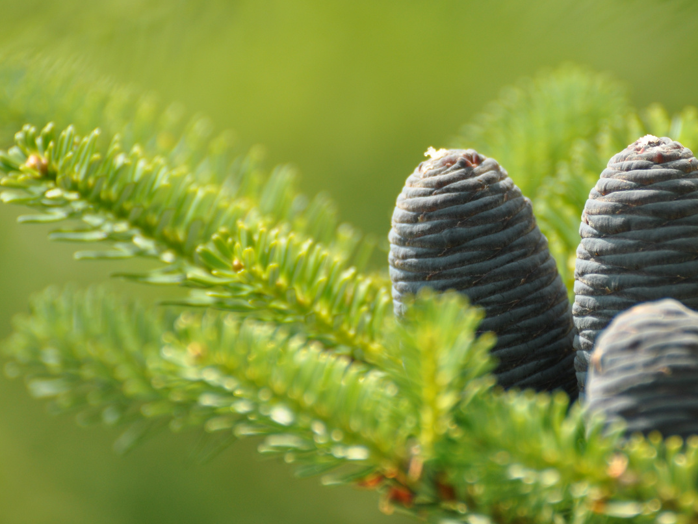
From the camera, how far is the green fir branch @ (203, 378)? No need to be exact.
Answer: Estimated at 0.22 m.
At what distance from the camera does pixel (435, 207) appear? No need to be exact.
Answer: 0.26 m, roughly.
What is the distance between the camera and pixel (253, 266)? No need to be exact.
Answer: That's 0.26 m.
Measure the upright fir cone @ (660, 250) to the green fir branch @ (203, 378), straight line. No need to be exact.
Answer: I get 0.11 m.
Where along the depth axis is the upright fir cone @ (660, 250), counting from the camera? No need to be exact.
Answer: The depth is 0.25 m.
